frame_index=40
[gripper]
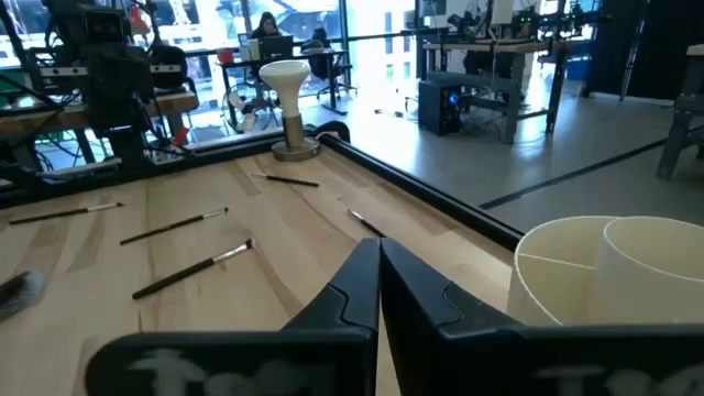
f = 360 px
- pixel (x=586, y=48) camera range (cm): 447.8
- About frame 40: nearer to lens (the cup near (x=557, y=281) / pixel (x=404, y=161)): cup near (x=557, y=281)
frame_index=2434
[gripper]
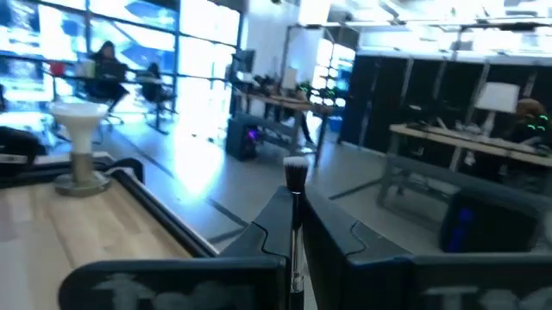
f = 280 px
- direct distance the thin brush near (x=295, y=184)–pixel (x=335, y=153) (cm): 473.7
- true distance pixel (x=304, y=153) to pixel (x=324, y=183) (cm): 59.4
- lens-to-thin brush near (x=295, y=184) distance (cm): 10.4
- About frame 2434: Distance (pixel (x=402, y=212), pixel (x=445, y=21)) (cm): 298.2
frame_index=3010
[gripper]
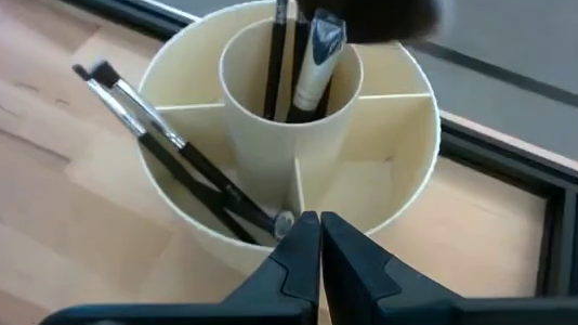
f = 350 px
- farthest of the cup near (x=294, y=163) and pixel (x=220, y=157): pixel (x=220, y=157)
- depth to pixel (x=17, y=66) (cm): 29.2
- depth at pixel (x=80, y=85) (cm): 28.6
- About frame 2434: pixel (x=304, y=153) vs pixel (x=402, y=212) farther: pixel (x=304, y=153)
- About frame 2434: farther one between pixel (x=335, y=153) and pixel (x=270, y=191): pixel (x=335, y=153)
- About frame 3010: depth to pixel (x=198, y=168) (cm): 16.3
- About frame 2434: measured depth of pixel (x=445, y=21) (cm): 397.6
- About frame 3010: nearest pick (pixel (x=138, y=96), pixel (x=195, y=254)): pixel (x=138, y=96)
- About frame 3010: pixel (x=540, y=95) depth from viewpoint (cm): 142.2
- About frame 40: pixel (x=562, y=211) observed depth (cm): 208.7
